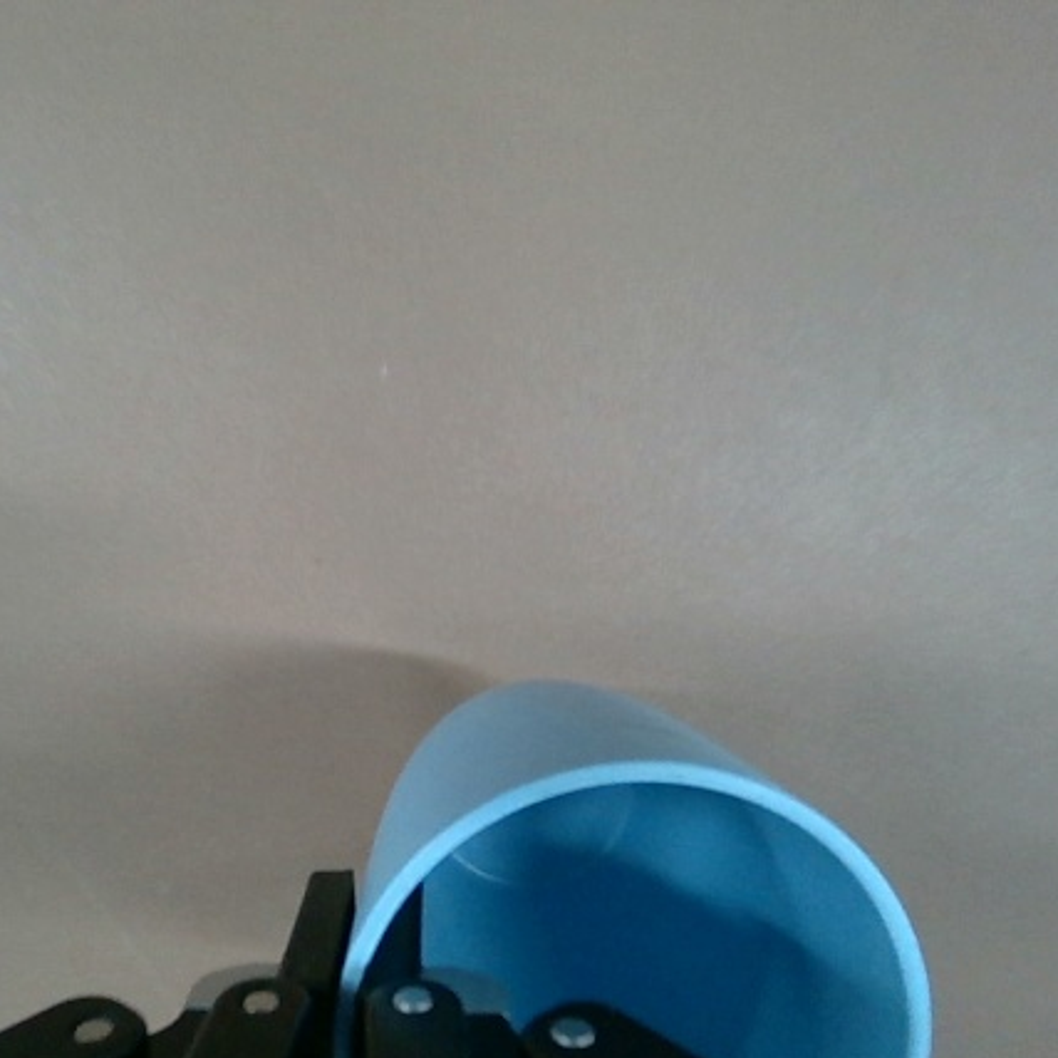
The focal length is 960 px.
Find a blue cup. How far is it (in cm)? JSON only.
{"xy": [598, 856], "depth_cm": 23.4}
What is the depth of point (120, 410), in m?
0.242
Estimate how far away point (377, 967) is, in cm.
13.0
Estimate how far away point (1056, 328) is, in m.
0.255
